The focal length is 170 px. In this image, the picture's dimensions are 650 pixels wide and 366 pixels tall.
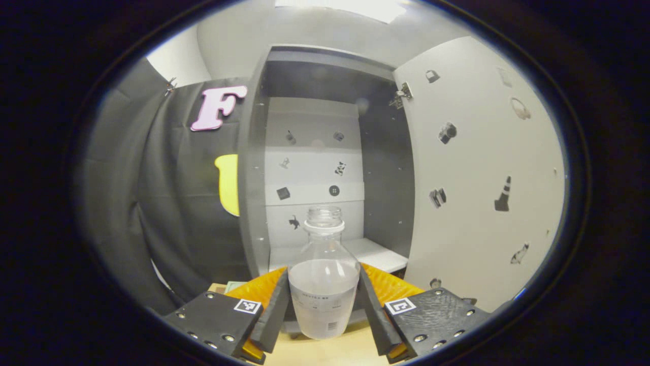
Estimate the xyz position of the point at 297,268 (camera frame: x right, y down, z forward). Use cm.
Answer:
(-2.0, 7.1, 10.8)

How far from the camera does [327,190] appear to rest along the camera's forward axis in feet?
1.90

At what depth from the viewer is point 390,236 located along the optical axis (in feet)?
1.50

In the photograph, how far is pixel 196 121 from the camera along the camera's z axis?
1.974 ft

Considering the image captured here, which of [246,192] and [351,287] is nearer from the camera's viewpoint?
[351,287]

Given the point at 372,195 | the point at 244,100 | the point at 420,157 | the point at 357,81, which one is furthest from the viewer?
the point at 372,195

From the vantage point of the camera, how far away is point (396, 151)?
423 mm

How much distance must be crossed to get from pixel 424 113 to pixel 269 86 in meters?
0.47

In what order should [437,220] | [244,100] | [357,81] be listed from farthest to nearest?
[357,81] → [437,220] → [244,100]

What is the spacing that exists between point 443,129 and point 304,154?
448 millimetres

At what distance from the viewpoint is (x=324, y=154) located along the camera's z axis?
1.924 feet

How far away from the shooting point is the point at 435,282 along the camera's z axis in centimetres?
24.9

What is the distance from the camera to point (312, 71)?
32.7 centimetres

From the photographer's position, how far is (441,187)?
0.28 metres

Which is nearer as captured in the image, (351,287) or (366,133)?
(351,287)

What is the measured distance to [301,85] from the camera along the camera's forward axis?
1.411ft

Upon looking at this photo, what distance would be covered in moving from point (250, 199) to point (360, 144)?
0.52m

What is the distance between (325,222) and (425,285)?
397 millimetres

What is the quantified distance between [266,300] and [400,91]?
0.53 metres

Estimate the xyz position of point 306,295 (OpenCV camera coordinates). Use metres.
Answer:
(-0.013, 0.092, 0.094)

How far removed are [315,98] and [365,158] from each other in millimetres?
341

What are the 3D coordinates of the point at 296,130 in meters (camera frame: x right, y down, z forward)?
(-0.104, -0.229, 0.561)

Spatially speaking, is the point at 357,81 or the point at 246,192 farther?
the point at 357,81
